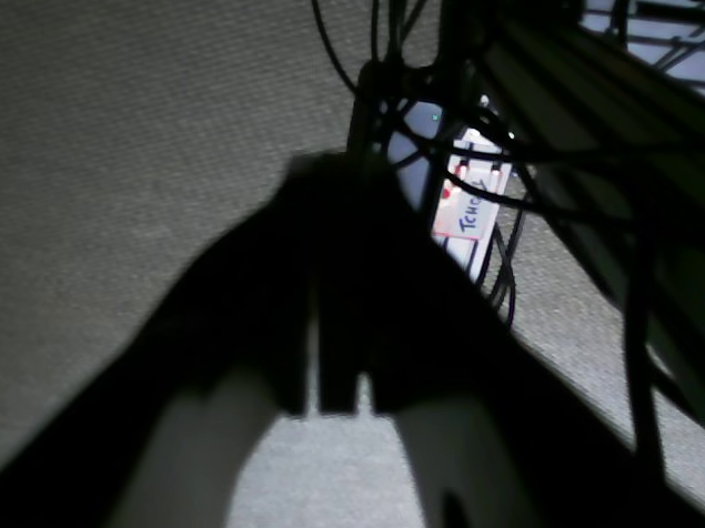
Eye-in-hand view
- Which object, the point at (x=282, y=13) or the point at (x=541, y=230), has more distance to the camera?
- the point at (x=541, y=230)
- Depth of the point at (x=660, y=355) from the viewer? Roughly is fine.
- 200 millimeters
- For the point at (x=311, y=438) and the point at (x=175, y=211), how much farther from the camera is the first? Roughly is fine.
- 209 millimeters
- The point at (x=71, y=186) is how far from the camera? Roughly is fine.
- 656 millimeters
